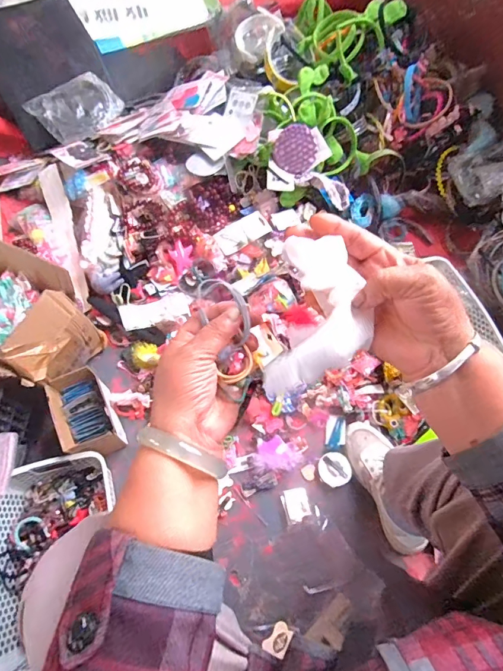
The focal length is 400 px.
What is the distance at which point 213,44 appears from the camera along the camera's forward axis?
113.2cm

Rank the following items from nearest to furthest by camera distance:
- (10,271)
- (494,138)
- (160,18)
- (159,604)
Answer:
(159,604), (10,271), (494,138), (160,18)

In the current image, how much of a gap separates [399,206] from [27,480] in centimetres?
106.1

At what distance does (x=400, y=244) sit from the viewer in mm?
1073

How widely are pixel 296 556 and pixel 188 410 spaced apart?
58.6 cm

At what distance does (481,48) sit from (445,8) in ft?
0.647

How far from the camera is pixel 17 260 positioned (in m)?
0.701

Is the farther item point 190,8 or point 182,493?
point 190,8

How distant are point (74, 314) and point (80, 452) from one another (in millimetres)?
247

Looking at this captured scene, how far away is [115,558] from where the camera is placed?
0.803 ft

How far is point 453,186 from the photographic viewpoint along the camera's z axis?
103.8 centimetres

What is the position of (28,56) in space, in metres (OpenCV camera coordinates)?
(-0.566, -0.708, 1.010)

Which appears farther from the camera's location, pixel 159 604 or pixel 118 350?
pixel 118 350

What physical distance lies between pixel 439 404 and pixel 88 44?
126.7 cm

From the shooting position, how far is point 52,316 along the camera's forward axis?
67.8 centimetres

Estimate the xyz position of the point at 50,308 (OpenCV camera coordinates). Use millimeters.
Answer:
(-340, -46, 673)

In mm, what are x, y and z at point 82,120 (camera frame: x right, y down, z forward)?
(-445, -566, 1048)

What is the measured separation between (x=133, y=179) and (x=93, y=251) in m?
0.189

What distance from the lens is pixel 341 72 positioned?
3.121 feet

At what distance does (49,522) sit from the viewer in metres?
0.697

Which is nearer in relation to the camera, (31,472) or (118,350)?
(31,472)

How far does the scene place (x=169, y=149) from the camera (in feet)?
3.255

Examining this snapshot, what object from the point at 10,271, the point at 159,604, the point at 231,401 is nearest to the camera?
the point at 159,604
